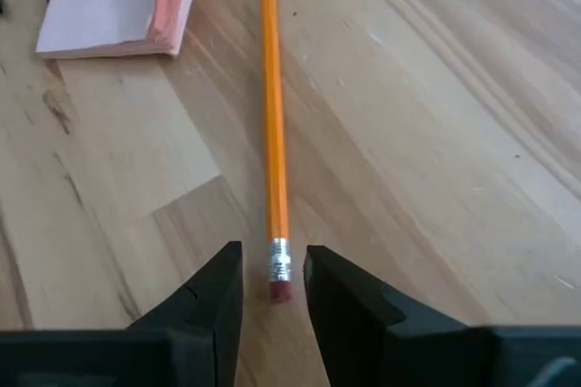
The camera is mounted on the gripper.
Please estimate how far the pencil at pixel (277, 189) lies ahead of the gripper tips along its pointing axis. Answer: 25 mm forward.
